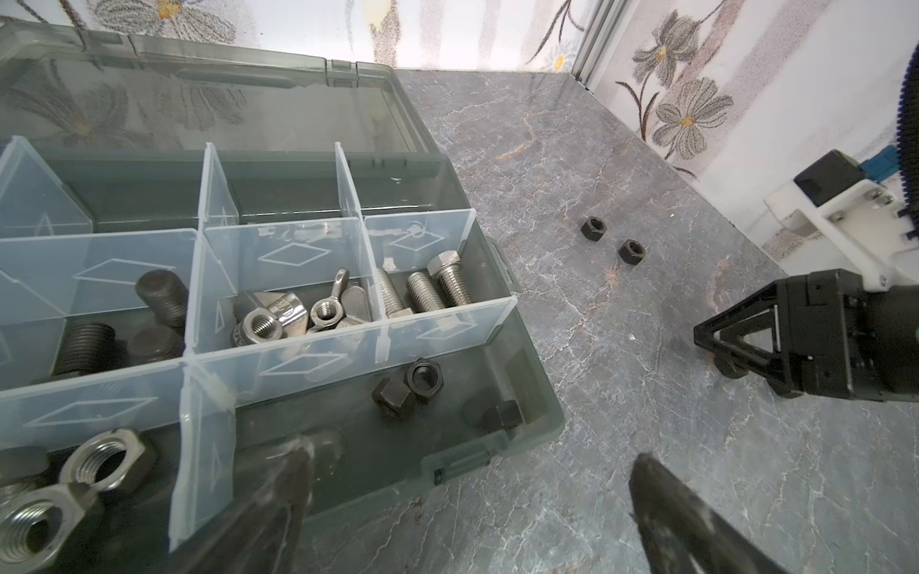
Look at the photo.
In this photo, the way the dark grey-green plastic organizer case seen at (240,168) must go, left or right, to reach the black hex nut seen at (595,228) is right.
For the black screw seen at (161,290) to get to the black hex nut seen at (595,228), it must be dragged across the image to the right.
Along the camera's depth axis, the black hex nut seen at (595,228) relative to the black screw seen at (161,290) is farther.
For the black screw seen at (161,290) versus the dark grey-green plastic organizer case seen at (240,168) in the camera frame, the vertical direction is down.
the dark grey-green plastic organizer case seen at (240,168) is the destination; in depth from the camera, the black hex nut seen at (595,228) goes closer
